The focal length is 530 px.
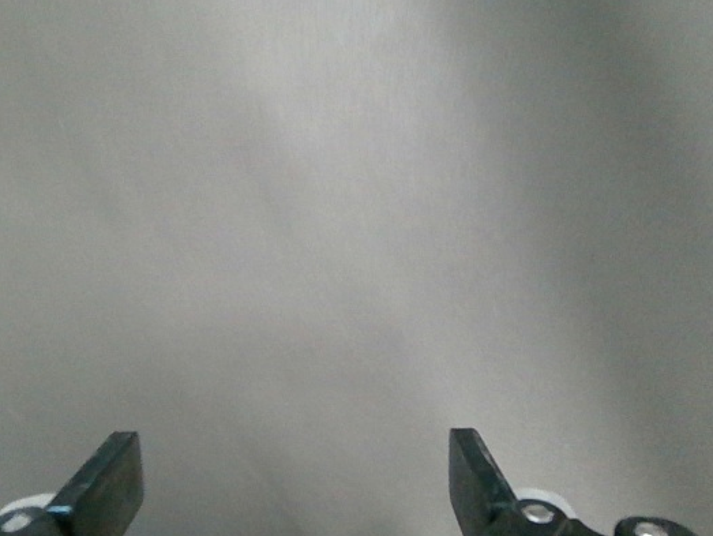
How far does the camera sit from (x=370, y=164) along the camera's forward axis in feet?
1.012

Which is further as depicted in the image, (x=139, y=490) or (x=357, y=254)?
(x=357, y=254)

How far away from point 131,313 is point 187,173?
9.3 centimetres

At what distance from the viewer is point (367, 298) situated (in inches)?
12.40

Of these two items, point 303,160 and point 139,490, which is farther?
point 303,160

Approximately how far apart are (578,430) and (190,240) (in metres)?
0.258

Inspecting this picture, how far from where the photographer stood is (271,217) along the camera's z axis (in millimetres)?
313

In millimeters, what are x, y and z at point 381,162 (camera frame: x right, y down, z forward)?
(14, -61, 308)

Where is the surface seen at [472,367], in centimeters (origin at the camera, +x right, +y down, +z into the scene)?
(6.8, 5.9, 31.7)

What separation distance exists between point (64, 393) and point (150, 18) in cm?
23.7

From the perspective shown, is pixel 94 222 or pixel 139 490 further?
pixel 94 222

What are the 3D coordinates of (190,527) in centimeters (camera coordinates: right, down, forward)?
(-10.6, 16.5, 33.0)

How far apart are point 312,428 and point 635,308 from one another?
20.2 cm

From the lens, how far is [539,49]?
0.986 ft

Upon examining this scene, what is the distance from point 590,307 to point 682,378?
0.067 meters

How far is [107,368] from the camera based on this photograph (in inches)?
12.71

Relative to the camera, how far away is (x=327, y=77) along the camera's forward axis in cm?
30.5

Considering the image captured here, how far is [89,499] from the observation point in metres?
0.116

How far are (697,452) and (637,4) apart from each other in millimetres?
258

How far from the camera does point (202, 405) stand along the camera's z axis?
1.060 ft

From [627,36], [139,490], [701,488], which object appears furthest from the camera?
[701,488]

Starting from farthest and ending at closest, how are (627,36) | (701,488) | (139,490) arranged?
(701,488) > (627,36) > (139,490)

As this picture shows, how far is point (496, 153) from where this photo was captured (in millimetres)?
306
